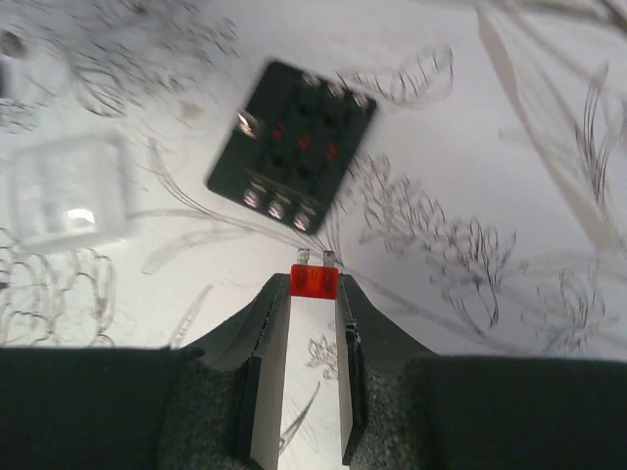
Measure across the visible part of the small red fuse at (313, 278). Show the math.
True span ≈ 1.2 cm
Endpoints: (312, 298), (315, 265)
Apparent span = sqrt((315 - 312)^2 + (298 - 265)^2) = 33 px
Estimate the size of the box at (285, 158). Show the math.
True span ≈ 8.6 cm
Endpoints: (259, 213), (324, 77)
Apparent span = sqrt((324 - 259)^2 + (213 - 77)^2) = 151 px
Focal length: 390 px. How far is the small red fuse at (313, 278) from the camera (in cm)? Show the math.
Distance = focal length * true span / apparent span = 390 * 1.2 / 33 = 14.2 cm
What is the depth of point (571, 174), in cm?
20.7
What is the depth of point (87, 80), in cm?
23.5
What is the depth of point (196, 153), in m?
0.224
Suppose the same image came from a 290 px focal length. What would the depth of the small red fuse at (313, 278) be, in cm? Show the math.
Distance = focal length * true span / apparent span = 290 * 1.2 / 33 = 10.5 cm
